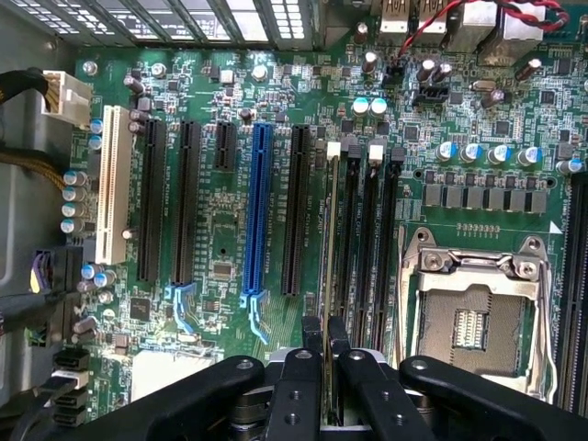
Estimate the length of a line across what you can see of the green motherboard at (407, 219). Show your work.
Real size ~ 23.1 cm
Endpoints: (128, 232), (566, 213)
Apparent size = sqrt((566 - 128)**2 + (232 - 213)**2) = 438 px
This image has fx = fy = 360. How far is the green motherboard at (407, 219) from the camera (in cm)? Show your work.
Depth = focal length * real size / apparent size = 360 * 23.1 / 438 = 19.0 cm
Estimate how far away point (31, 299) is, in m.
0.152
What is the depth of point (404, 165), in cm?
19.0
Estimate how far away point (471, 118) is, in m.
0.186
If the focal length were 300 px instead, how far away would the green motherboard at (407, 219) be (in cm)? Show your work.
Depth = focal length * real size / apparent size = 300 * 23.1 / 438 = 15.8 cm
